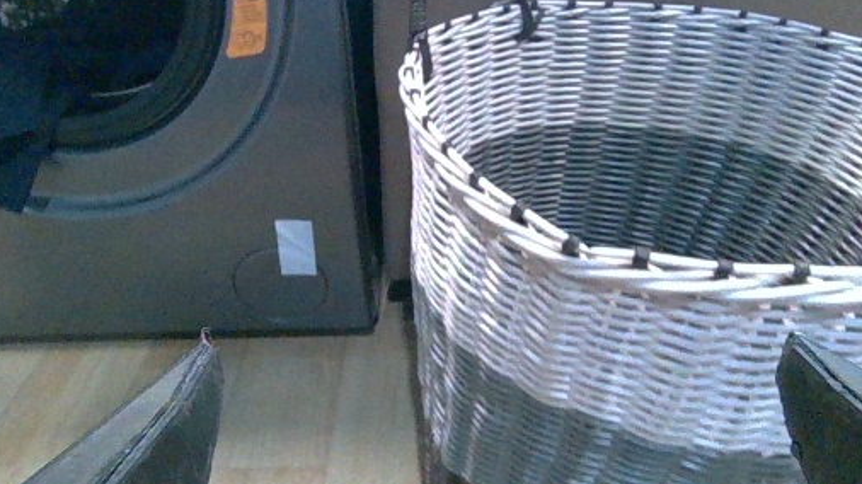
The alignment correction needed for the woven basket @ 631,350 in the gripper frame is 8.8 cm to the right and 15.1 cm down.
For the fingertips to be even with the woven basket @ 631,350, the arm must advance 16.8 cm.
